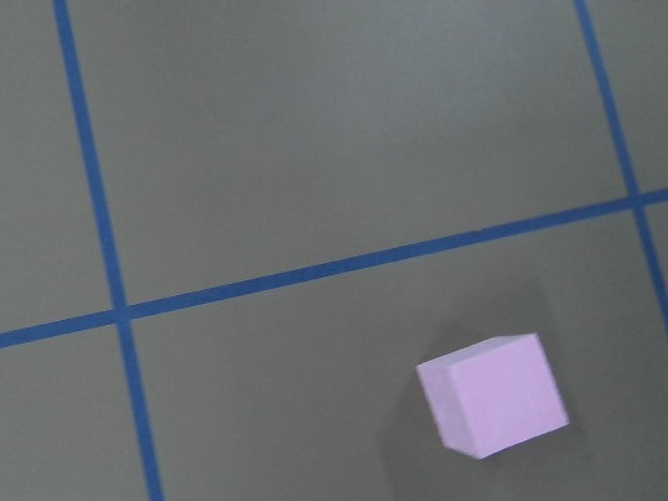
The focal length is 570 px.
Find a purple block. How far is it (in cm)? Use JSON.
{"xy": [492, 396], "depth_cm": 35.2}
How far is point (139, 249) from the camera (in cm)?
40.7
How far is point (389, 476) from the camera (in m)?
0.404
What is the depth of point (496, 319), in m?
0.420
